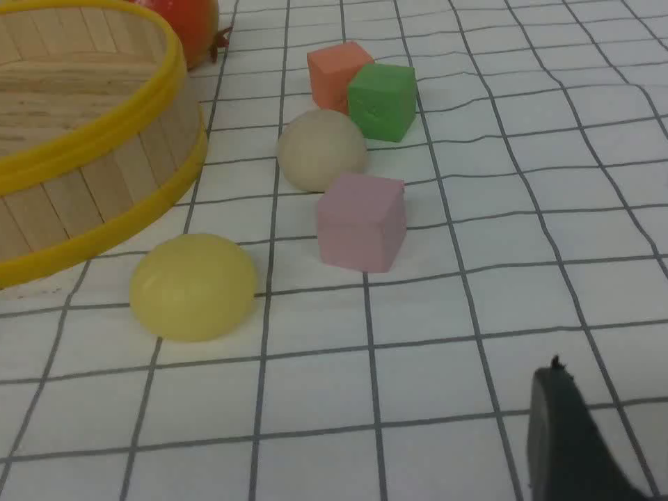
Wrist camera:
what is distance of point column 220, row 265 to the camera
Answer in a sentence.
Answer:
In camera coordinates, point column 220, row 265 has a depth of 27.8 cm.
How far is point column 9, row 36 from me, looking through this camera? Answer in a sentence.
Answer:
From the lens, point column 9, row 36 is about 45.0 cm away.
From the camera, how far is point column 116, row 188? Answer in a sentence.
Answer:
Point column 116, row 188 lies at roughly 33.4 cm from the camera.
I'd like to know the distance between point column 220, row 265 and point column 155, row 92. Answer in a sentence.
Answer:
A straight line from point column 220, row 265 to point column 155, row 92 would be 11.5 cm long.
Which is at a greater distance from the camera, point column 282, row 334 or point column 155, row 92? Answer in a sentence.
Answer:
Comparing point column 282, row 334 with point column 155, row 92, the object at greater depth is point column 155, row 92.
